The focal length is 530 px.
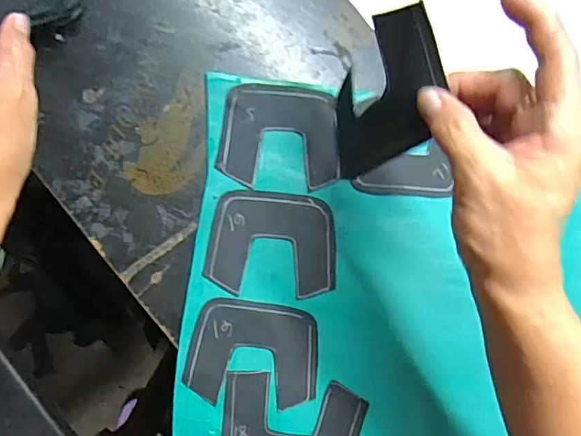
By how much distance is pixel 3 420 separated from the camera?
58.1 centimetres

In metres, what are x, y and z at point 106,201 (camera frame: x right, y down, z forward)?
(-0.136, -0.013, 0.387)

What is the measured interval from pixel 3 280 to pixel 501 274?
1012 millimetres

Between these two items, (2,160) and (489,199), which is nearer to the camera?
(489,199)

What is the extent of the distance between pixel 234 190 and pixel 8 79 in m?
0.171

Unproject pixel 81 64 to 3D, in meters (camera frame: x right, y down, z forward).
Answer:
(-0.156, -0.114, 0.387)

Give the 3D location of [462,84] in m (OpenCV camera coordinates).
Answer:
(0.093, -0.072, 0.291)

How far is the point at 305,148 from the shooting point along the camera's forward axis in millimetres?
413

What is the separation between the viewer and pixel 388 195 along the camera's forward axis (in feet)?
1.377

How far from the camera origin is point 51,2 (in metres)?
0.351

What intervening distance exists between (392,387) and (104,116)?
0.992 ft

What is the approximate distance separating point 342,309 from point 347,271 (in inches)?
1.16

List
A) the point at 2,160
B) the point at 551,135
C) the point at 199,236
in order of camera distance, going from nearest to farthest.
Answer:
the point at 551,135, the point at 2,160, the point at 199,236

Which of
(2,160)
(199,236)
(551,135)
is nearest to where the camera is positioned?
(551,135)

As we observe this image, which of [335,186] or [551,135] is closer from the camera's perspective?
[551,135]

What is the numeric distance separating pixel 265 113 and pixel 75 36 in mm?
151

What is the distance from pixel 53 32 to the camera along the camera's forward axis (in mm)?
383

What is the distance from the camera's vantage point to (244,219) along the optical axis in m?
0.402

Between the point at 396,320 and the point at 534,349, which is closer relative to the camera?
the point at 534,349

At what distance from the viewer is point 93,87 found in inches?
15.29

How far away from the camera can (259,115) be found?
1.335 feet

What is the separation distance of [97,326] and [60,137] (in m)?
0.740

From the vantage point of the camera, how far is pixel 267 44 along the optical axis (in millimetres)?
417
